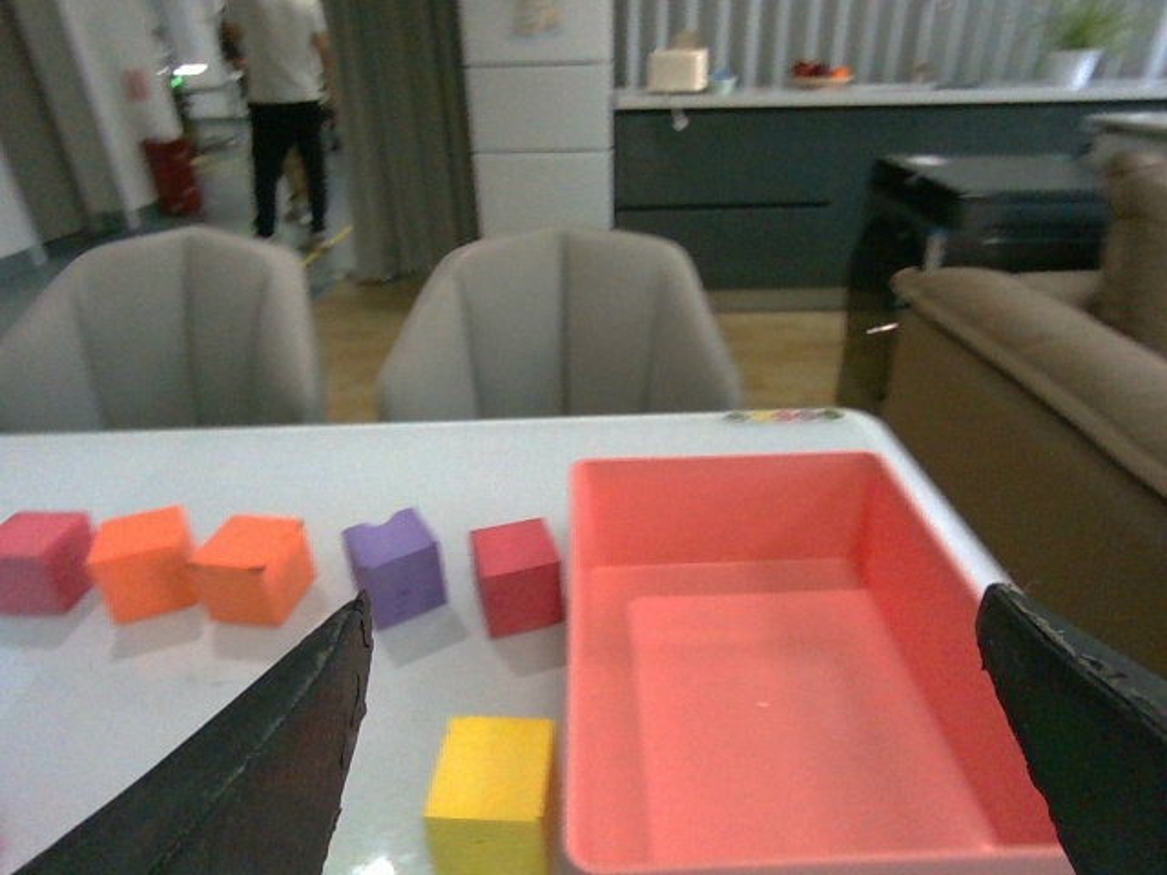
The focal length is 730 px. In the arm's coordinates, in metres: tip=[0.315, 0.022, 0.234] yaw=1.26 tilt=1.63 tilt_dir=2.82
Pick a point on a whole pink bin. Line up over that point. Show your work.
Whole pink bin: pixel (784, 710)
Where the gripper would land: below the image
Error right in the image ≈ 0.113 m
Error up in the image ≈ 0.269 m
Image right, in the arm's axes = (cos(yaw), sin(yaw)) = (cos(1.26), sin(1.26)) = (0.306, 0.952)
Image up, in the arm's axes = (-sin(yaw), cos(yaw)) = (-0.952, 0.306)
Move = error right × image right + error up × image up = 0.113 × (0.306, 0.952) + 0.269 × (-0.952, 0.306) = (-0.222, 0.190) m
Goal = tip + move = (0.315, 0.022) + (-0.222, 0.190) = (0.093, 0.212) m
Length of the move = √((-0.222)² + 0.190²) = 0.292 m
Lined up before moving (within 0.02 m)? 0.292 ≥ 0.02, so no
